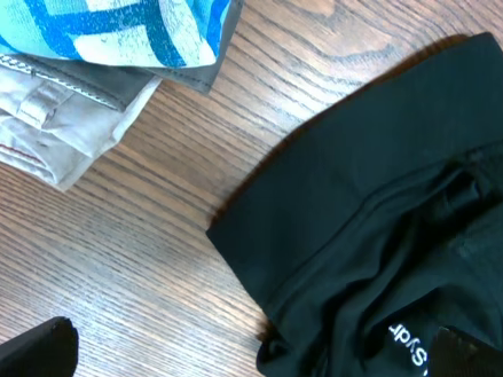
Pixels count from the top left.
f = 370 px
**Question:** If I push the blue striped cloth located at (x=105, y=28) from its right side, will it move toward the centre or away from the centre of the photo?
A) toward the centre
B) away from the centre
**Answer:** B

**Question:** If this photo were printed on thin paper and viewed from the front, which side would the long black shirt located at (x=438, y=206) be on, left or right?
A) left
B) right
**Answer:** B

